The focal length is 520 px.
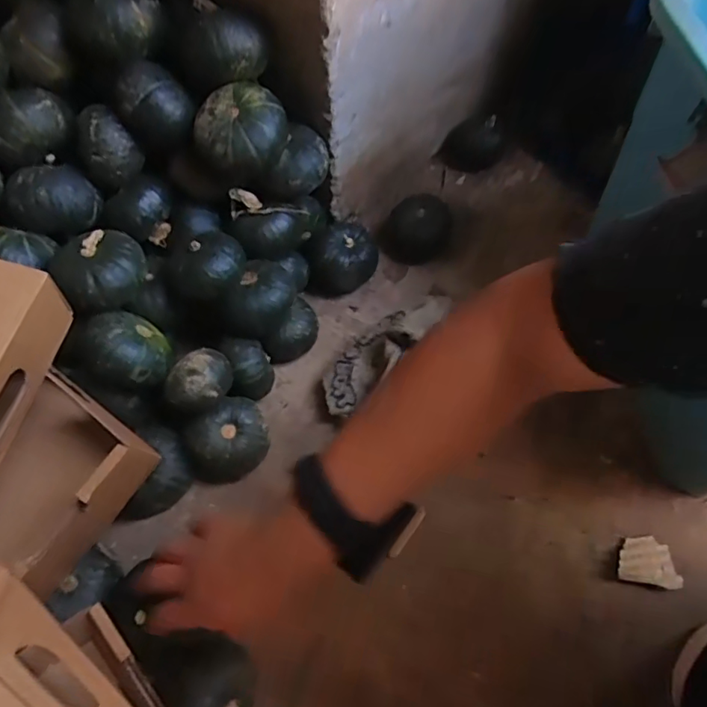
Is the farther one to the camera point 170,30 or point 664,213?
point 170,30

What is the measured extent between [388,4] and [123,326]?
0.409 m

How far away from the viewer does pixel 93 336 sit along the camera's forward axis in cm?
48.7

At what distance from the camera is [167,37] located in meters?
0.509

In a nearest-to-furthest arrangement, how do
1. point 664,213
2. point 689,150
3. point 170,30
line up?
point 664,213 → point 689,150 → point 170,30

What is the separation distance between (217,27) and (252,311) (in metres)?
0.264

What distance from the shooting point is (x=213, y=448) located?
528 millimetres

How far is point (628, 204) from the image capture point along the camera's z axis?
0.594m

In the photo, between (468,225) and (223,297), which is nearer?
(223,297)

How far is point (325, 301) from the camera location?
26.76 inches

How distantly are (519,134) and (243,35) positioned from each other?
54.5cm

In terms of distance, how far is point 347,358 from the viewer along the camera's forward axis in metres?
0.598

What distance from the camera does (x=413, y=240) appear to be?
68.7cm

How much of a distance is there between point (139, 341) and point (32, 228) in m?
0.165

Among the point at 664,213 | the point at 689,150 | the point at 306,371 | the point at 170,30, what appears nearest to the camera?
the point at 664,213

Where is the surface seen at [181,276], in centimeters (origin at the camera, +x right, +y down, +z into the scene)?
(-16.8, -7.6, 51.3)

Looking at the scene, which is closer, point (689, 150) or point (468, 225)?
point (689, 150)

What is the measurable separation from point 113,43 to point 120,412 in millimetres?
347

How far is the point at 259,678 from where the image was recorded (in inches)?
18.51

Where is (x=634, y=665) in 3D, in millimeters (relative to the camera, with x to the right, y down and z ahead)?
(263, 292, 491)

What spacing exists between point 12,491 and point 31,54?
0.403 metres

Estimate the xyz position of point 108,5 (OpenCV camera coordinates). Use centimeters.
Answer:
(-21.6, -30.7, 46.3)

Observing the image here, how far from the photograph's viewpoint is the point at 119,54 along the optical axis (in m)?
0.481
